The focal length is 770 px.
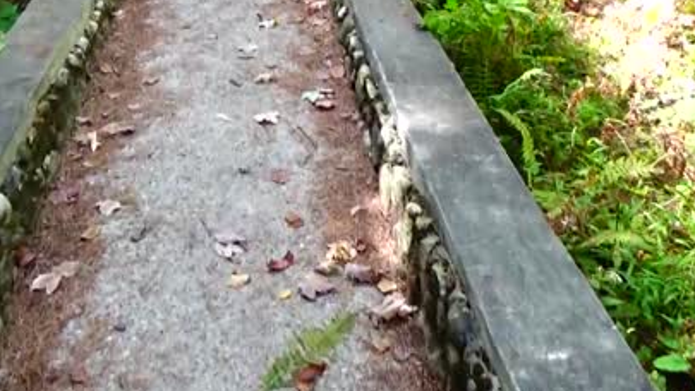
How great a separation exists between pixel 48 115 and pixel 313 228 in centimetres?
174

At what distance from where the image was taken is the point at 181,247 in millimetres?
4130

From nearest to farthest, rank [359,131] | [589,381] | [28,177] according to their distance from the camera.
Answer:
[589,381] < [28,177] < [359,131]

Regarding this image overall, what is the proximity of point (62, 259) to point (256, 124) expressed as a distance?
175 cm

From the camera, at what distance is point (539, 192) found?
4002 millimetres

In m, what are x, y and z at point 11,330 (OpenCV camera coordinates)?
(-1.60, 0.64, 3.56)

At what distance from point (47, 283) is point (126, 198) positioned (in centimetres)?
83

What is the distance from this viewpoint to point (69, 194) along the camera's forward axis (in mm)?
4520

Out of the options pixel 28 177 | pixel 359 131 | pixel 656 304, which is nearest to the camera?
pixel 656 304

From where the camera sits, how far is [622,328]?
11.2 ft

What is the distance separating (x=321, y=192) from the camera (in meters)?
4.64

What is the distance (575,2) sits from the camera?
252 inches

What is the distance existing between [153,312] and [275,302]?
0.60m

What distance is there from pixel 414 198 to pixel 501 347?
1.25m

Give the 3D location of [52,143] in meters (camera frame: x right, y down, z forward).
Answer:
(-1.80, -0.32, 4.58)

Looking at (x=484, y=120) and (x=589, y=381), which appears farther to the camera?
(x=484, y=120)

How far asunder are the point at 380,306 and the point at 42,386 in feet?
5.25

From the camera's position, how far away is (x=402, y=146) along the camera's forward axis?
4.07 m

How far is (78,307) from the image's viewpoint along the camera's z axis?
12.2 ft

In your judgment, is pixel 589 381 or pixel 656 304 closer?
pixel 589 381

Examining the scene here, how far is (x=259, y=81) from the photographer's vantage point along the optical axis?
5.83 metres

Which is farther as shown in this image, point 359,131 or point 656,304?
point 359,131

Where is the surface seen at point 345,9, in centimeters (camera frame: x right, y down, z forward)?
(-2, -148, 615)
